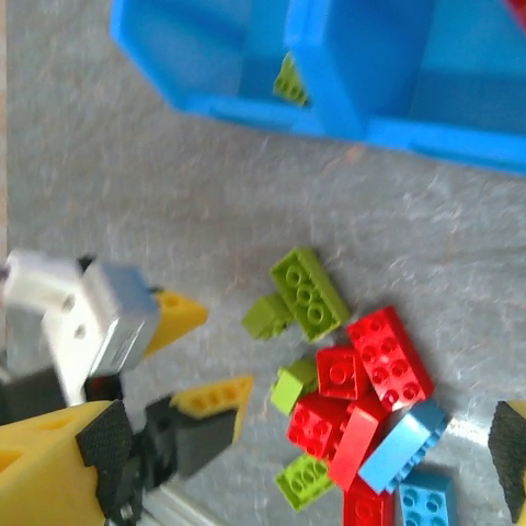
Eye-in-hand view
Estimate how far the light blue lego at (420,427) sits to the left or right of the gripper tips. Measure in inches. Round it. Should be 3 inches to the right.
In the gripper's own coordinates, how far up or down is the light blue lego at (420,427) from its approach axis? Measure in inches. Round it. The gripper should go 5 inches down.
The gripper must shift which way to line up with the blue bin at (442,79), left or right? The blue bin at (442,79)? right.
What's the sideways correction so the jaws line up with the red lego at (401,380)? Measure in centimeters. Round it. About 6 centimeters to the right, I think.
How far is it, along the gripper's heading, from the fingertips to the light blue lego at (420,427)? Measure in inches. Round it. 5 inches ahead.
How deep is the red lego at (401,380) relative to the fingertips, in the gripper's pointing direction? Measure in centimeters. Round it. 15 centimeters ahead.
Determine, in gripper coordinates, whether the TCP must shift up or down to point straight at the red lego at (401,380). Shift down.
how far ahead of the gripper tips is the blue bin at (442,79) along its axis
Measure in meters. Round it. Close to 0.22 meters.
